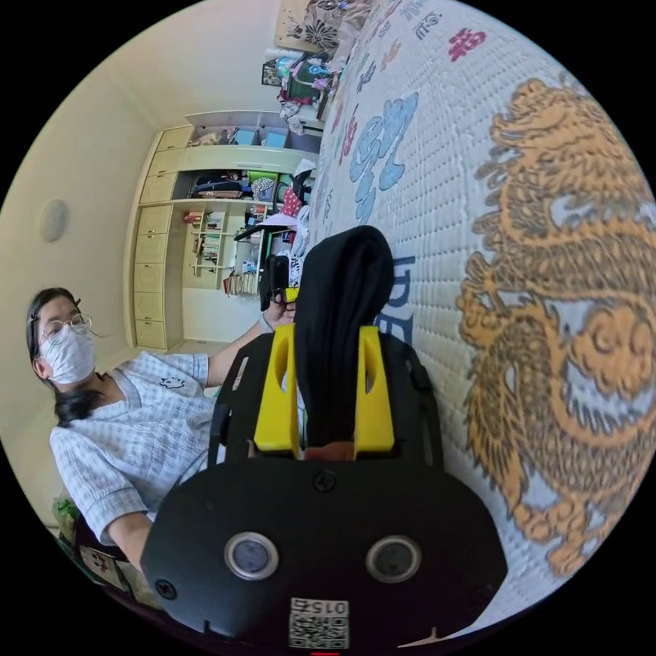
please estimate depth for the spot at (378, 166)
Use mm. Digits only.
140
Tell me the distance from the viewpoint to the spot at (382, 231). Use mm. Digits only.
138
Taking depth into account, what's the distance between the spot at (382, 231) and the spot at (279, 348) in mm? Digits only.
115
Where along the depth axis is the spot at (209, 251), counting from the camera in mm? Digits only.
2421
